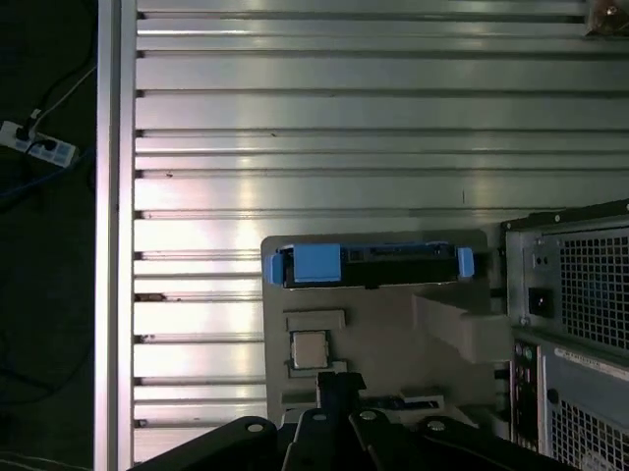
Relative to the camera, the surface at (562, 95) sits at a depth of 39.0 centimetres.
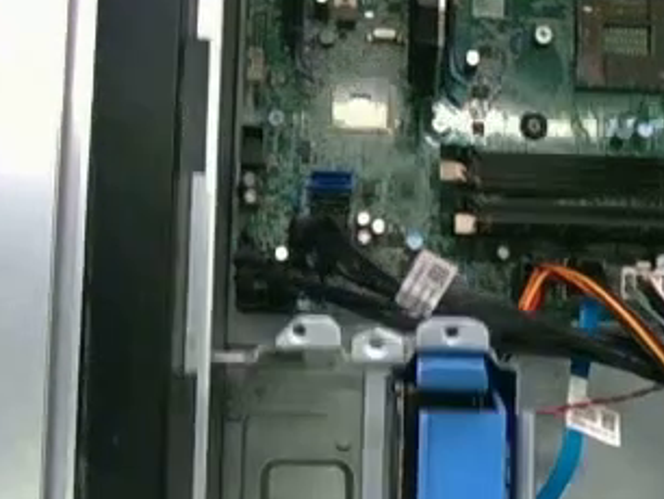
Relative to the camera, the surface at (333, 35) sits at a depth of 36.1 centimetres.
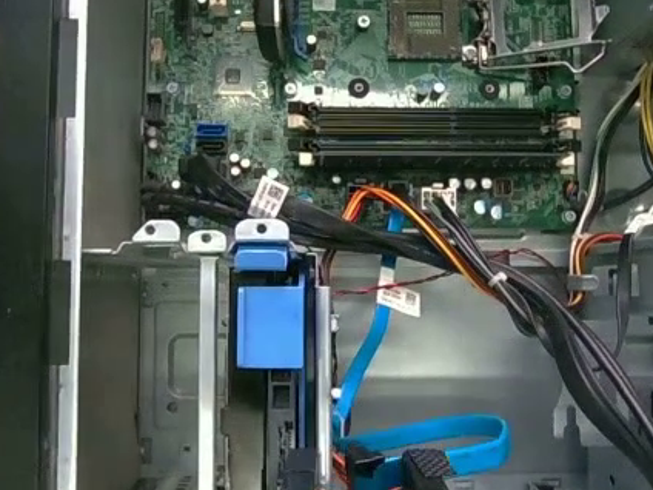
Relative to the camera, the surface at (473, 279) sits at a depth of 28.8 centimetres.
